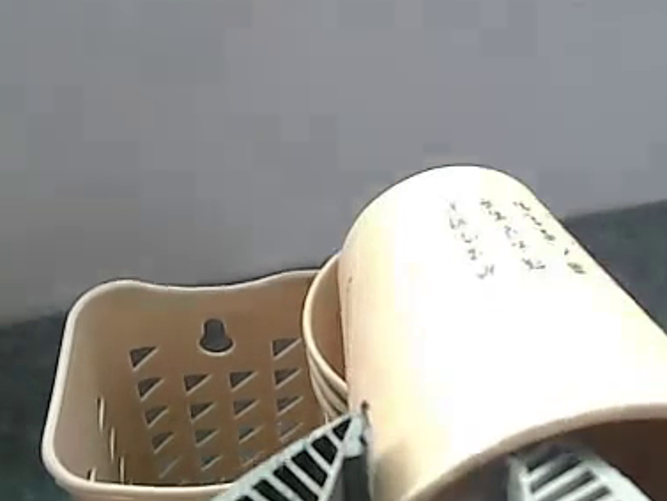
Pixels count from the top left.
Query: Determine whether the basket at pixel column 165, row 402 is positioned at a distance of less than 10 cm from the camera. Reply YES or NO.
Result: NO
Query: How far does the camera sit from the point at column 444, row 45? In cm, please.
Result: That's 43 cm.
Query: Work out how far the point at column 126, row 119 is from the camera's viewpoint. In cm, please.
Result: That's 41 cm.
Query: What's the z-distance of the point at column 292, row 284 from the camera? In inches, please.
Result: Somewhere near 10 in.
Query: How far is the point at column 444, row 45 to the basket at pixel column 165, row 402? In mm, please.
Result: Looks like 246 mm.
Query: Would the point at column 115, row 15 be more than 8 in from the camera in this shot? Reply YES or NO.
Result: YES
